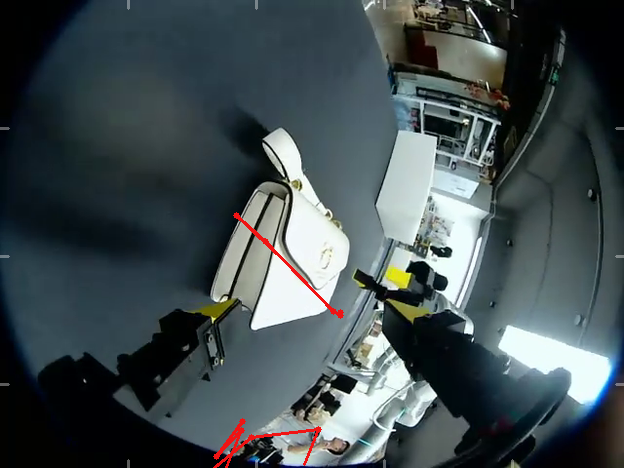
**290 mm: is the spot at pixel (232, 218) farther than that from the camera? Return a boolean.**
False

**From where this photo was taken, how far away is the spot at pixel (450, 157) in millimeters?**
3560 mm.

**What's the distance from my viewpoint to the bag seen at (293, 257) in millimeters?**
It's roughly 197 mm from the lens.

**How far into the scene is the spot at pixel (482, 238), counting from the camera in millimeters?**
It's about 4009 mm away.

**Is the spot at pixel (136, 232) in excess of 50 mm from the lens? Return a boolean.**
True

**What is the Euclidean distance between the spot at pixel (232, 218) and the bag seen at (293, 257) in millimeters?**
I get 72 mm.

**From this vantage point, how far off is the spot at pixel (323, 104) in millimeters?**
I'd estimate 248 mm.

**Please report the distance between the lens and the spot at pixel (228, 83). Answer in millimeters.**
The camera is 132 mm from the spot at pixel (228, 83).

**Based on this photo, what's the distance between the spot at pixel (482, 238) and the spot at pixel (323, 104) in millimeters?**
Roughly 5805 mm in a straight line.

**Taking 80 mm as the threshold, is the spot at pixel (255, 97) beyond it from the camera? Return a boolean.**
True

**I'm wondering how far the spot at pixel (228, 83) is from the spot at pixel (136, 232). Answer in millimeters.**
142 mm

